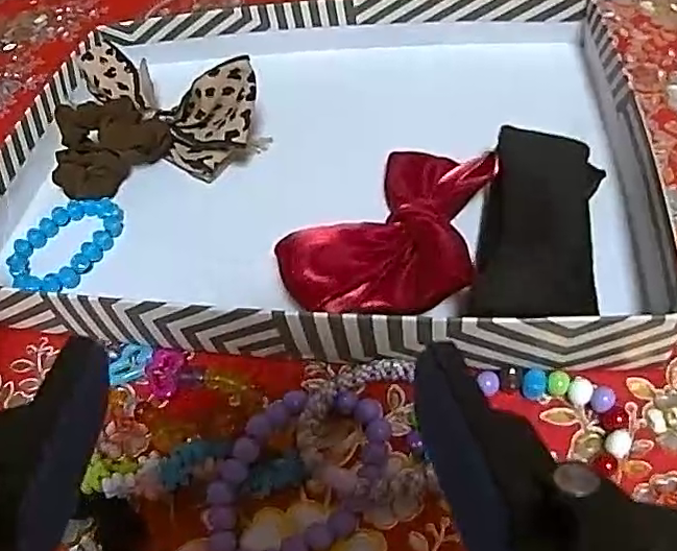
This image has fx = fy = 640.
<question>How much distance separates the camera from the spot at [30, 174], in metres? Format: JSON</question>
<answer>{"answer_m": 0.340}</answer>
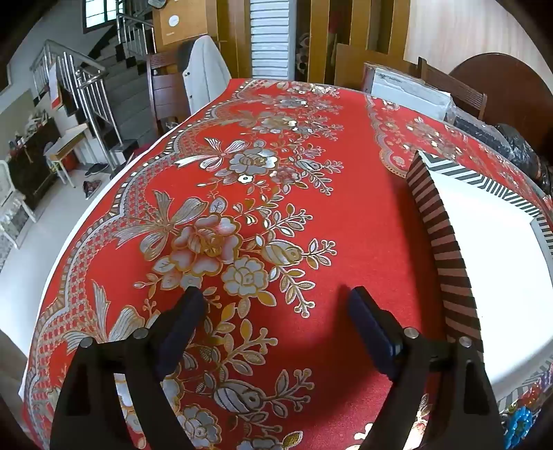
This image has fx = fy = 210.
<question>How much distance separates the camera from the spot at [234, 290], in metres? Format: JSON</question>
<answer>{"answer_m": 0.123}</answer>
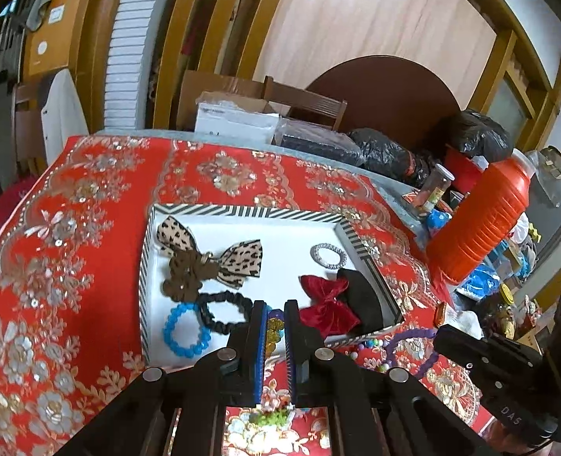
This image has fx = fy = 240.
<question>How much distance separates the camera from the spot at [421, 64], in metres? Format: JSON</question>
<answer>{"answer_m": 0.947}</answer>
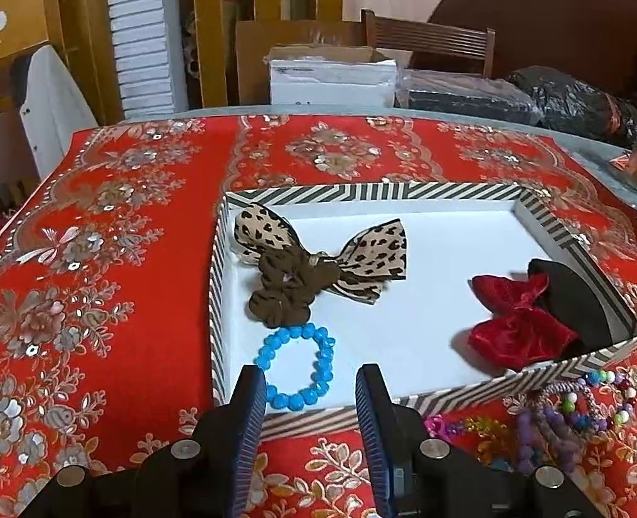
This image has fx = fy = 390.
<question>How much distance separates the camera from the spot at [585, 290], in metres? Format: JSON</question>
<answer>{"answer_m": 0.265}</answer>
